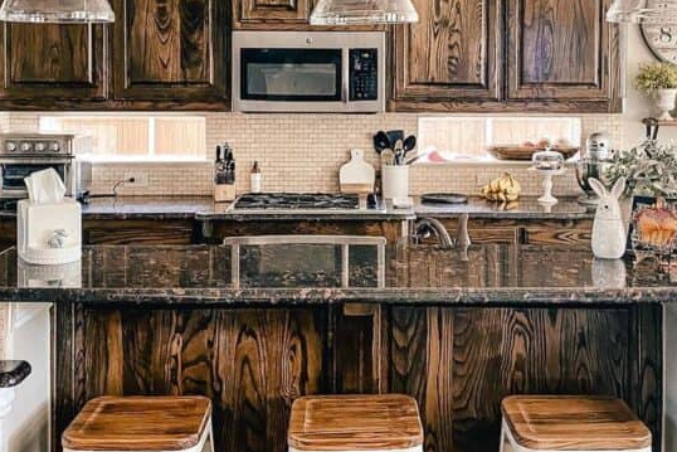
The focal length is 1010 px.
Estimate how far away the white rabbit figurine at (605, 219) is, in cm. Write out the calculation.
Opposite edges: (603, 182), (606, 260)
True span ≈ 21.0 cm
Span in pixels = √((606 - 603)² + (260 - 182)²) = 78 px
Depth = focal length × true span / span in pixels = 1010 × 21.0 / 78 = 271.9 cm
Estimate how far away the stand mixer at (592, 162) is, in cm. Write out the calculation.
Opposite edges: (604, 131), (581, 193)
True span ≈ 33.1 cm
Span in pixels = √((604 - 581)² + (193 - 131)²) = 66 px
Depth = focal length × true span / span in pixels = 1010 × 33.1 / 66 = 506.5 cm
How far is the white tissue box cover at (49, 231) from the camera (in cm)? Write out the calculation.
Opposite edges: (50, 201), (49, 266)
True span ≈ 16.9 cm
Span in pixels = √((50 - 49)² + (266 - 201)²) = 65 px
Depth = focal length × true span / span in pixels = 1010 × 16.9 / 65 = 262.6 cm
